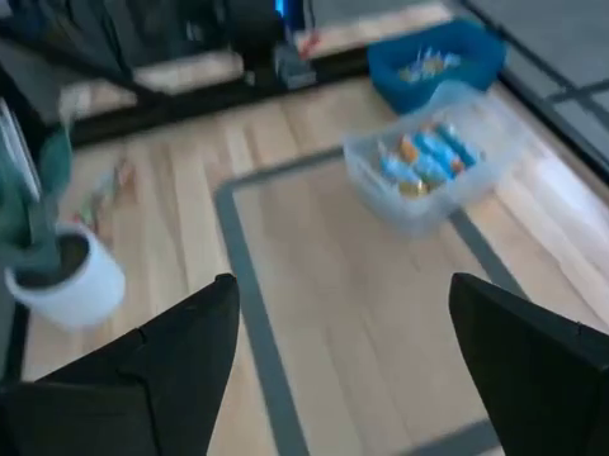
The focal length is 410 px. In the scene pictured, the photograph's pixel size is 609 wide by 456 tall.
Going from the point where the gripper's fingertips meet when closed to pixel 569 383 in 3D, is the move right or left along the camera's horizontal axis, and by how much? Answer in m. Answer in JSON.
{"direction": "right", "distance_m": 0.029}

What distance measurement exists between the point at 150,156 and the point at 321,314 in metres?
0.381

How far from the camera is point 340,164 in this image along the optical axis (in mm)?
590

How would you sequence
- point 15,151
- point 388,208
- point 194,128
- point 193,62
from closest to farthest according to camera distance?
point 388,208, point 15,151, point 194,128, point 193,62

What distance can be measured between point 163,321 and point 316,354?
0.368m

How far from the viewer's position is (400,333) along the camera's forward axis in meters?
0.429

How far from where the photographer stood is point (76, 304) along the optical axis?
1.449ft

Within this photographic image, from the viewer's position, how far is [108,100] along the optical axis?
726mm

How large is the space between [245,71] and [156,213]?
0.922 ft

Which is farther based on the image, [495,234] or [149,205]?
[149,205]

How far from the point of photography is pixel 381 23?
2.643 ft

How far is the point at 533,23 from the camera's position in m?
2.246

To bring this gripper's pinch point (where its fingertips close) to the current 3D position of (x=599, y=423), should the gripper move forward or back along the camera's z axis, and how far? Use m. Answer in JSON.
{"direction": "back", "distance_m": 0.050}

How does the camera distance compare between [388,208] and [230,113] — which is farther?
[230,113]

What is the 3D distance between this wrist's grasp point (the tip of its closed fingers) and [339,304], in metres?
0.356

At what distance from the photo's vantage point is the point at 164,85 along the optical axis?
75.3 cm

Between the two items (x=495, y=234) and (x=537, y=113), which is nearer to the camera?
(x=495, y=234)

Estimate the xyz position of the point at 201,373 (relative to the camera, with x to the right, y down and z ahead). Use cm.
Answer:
(-2.0, 2.8, 7.9)

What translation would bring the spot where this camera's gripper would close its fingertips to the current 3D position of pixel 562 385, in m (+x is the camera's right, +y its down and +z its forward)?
(0.028, 0.008, -0.043)

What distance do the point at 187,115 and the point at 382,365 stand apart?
0.496m

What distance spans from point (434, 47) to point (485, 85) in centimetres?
11.1

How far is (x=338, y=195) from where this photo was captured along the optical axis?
0.553 metres

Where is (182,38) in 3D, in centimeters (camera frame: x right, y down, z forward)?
(-62.3, -96.6, 210.2)

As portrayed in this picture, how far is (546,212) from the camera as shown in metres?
0.500

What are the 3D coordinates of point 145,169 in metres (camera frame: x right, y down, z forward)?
(-0.240, -0.089, 0.628)

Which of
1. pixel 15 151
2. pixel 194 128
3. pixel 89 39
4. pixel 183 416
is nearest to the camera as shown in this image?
pixel 183 416

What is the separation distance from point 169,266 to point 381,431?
30.7cm
